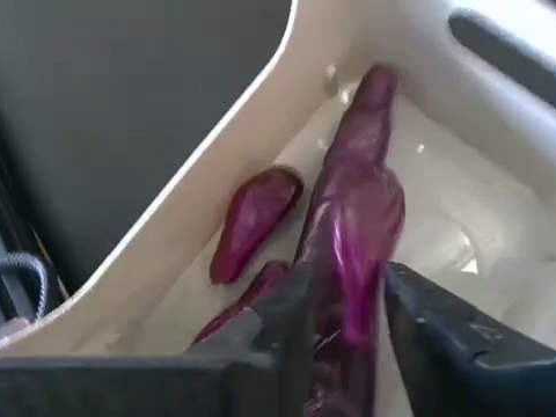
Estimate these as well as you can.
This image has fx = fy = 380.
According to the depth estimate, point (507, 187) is 15.8 cm from the camera.
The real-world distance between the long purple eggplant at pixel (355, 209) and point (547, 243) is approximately 9.2 cm.
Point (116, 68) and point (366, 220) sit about 15.8 cm from each other.
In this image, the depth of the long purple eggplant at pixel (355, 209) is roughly 13.5 cm.
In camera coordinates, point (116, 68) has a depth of 20.6 cm.
